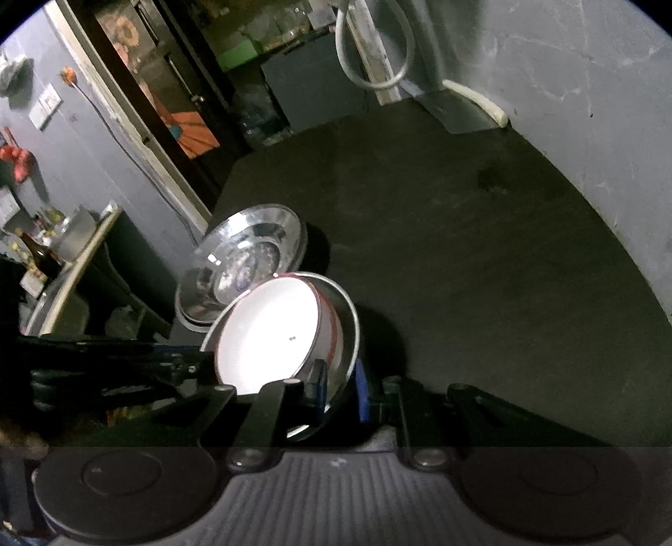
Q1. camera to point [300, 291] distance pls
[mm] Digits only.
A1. 183

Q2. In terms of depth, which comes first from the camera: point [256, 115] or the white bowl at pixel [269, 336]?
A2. white bowl at pixel [269, 336]

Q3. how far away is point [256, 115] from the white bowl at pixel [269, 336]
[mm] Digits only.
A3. 1706

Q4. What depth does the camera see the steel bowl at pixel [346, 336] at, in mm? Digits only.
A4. 169

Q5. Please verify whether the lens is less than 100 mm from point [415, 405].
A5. yes

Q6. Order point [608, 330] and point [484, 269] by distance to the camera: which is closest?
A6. point [608, 330]

